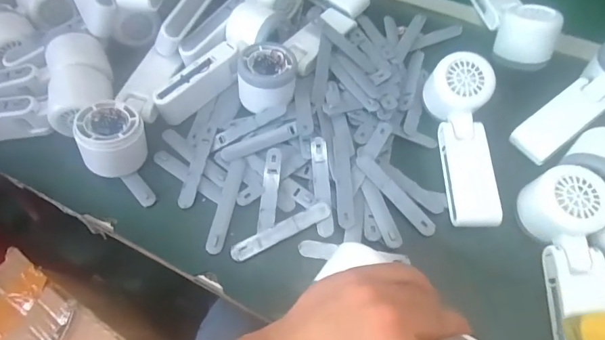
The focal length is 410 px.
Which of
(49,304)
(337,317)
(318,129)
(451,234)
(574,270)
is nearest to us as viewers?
(337,317)

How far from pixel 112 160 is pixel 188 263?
0.417 ft

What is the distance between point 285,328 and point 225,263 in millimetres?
112

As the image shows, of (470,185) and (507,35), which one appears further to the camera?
(507,35)

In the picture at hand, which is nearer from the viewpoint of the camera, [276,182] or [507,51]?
[276,182]

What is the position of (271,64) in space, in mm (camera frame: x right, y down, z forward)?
(-31, -105, 410)

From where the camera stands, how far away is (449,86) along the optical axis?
385 millimetres

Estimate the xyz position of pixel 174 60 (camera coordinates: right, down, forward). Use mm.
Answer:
(-137, -117, 441)

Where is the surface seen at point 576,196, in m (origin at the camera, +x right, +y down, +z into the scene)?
(0.217, 0.021, 0.327)

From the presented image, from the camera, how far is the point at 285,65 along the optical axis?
0.407 m

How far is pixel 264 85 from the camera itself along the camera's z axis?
0.399 m

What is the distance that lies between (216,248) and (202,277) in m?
0.026

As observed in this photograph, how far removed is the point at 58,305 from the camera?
534 mm

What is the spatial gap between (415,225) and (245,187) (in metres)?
0.160

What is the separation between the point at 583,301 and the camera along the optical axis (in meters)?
0.310

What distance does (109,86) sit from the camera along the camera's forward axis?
1.393 feet

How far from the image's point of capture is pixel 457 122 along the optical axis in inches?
15.58

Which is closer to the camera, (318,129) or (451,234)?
(451,234)

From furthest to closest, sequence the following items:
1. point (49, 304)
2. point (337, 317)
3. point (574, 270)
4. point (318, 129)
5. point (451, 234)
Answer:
point (49, 304) > point (318, 129) > point (451, 234) > point (574, 270) > point (337, 317)

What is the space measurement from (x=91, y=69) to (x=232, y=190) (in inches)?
7.54

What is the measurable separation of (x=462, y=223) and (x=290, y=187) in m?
0.156

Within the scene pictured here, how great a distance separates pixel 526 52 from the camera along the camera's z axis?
0.430 m

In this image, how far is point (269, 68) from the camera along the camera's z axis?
40.7cm
